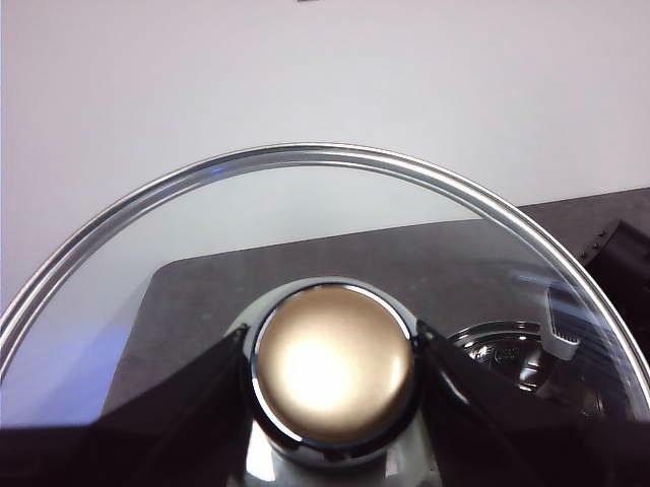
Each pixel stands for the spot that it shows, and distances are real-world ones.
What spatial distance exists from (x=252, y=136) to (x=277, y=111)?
67 mm

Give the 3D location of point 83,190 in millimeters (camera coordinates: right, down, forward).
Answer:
(-462, -100, 861)

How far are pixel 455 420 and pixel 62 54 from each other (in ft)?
2.831

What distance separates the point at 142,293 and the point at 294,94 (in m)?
0.521

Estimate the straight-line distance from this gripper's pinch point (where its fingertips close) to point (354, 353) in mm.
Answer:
28

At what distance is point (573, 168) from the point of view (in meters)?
1.010

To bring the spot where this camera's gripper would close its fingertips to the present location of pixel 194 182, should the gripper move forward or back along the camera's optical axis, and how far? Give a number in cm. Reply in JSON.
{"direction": "forward", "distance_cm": 5.7}

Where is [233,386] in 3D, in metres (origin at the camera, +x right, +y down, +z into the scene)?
(-0.024, 0.034, 0.110)

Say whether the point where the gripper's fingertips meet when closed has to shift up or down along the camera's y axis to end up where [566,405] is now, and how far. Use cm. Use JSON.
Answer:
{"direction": "down", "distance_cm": 12.3}

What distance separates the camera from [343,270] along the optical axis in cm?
90.4

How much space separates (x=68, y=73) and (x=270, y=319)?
2.713ft

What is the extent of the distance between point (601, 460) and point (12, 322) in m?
0.179

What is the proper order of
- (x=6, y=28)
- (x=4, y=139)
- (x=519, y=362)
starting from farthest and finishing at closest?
(x=4, y=139), (x=6, y=28), (x=519, y=362)

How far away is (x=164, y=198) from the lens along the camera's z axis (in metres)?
0.184

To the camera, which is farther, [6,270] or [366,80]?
[6,270]

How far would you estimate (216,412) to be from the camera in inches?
3.98

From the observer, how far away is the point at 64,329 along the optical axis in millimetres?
916

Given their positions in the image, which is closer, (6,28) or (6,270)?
(6,28)

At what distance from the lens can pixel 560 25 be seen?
833 mm

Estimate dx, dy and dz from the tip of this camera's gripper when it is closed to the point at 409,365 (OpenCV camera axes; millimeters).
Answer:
(18, 1, -27)

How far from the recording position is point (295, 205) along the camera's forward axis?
955mm

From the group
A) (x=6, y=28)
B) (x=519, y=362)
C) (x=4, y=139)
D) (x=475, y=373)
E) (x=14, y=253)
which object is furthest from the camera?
(x=14, y=253)

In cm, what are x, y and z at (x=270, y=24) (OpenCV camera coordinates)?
(-10.2, -36.3, 76.6)

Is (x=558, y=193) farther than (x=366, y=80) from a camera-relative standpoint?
Yes

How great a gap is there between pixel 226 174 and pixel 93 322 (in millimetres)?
887

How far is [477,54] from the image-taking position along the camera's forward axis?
83.9 centimetres

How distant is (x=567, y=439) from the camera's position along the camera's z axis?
6.1 centimetres
